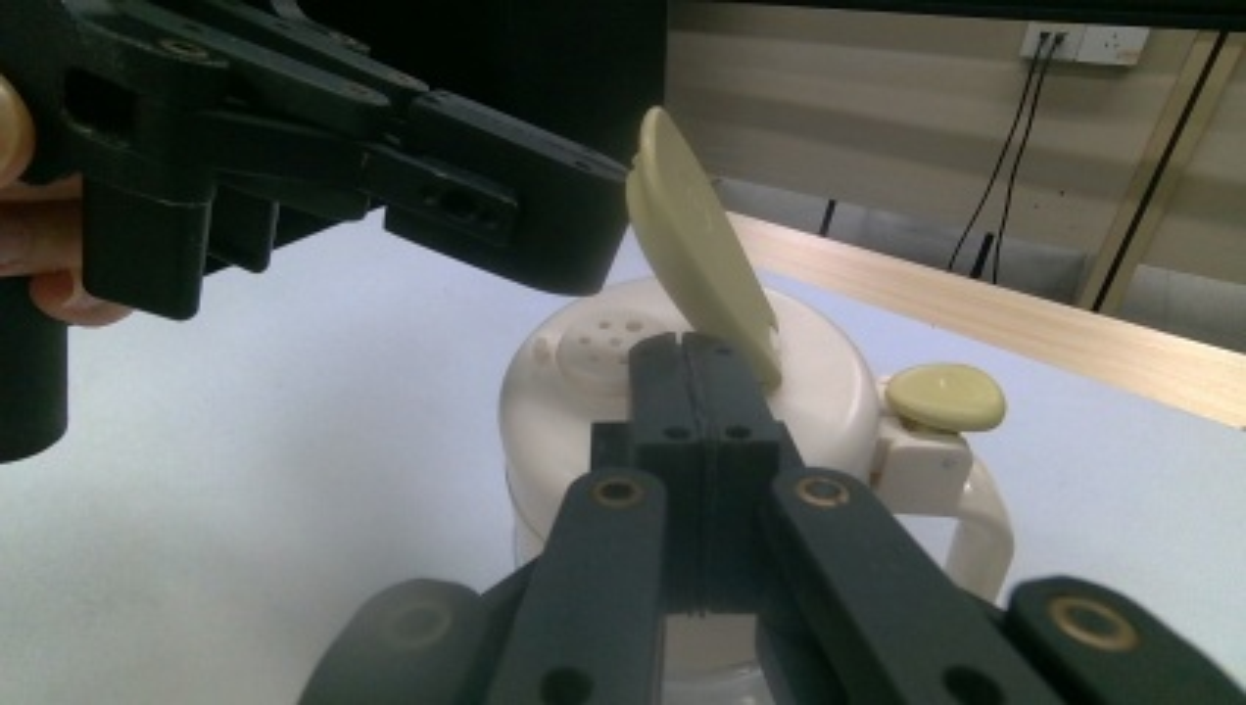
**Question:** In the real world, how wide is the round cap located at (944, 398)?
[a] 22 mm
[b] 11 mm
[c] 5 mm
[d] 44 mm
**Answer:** [a]

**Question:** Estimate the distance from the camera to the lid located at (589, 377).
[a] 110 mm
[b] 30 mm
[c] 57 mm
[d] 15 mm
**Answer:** [a]

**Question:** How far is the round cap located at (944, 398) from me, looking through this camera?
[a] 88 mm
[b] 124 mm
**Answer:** [b]

